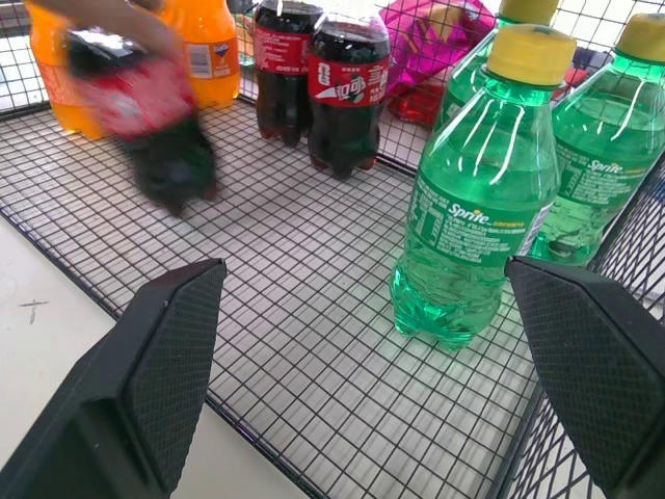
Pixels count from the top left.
Of the spot at pixel (612, 395) and the spot at pixel (230, 326), the one farther from the camera is the spot at pixel (230, 326).
Looking through the camera, the spot at pixel (323, 102) is about 31.0 cm away.
From the lens, the spot at pixel (302, 313) is about 24.6 cm away.
